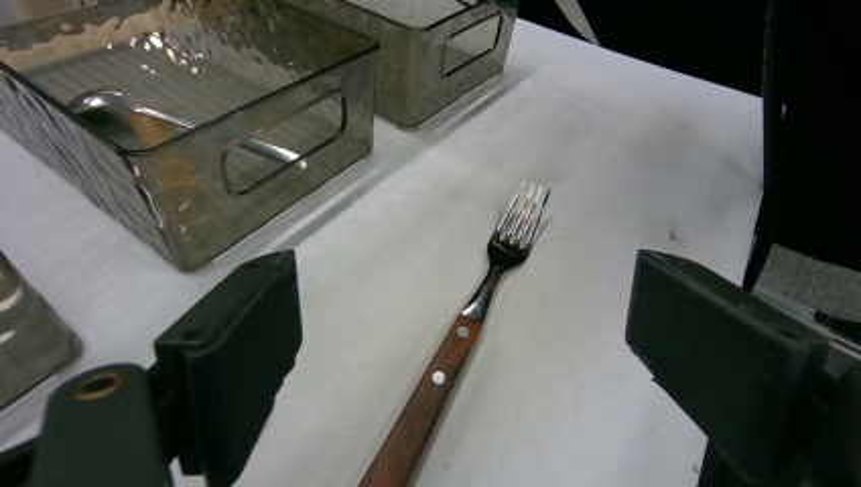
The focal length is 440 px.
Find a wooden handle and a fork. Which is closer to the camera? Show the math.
Wooden handle: at (399, 455), depth ≈ 16.9 cm
Fork: at (510, 246), depth ≈ 26.0 cm
Comparison: 16.9 < 26.0
Closer to the camera: wooden handle
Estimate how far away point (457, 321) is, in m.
0.21
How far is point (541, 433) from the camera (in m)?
0.19
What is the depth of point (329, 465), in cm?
17.3
